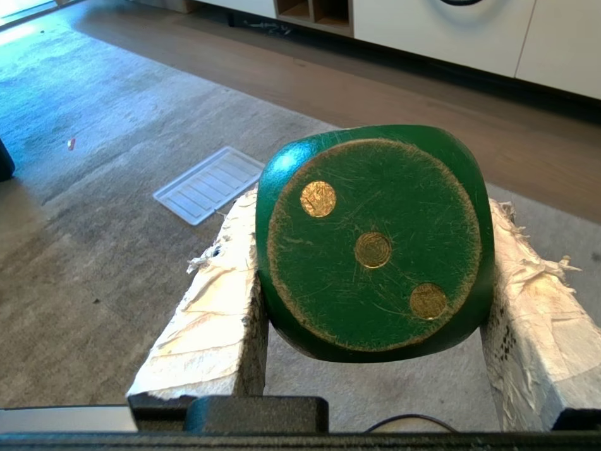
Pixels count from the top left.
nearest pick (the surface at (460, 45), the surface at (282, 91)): the surface at (460, 45)
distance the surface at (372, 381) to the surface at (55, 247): 0.8 metres
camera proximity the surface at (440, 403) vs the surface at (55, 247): the surface at (440, 403)
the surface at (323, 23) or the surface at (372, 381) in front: the surface at (372, 381)
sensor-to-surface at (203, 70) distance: 1.6 metres
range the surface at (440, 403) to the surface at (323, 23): 1.4 metres
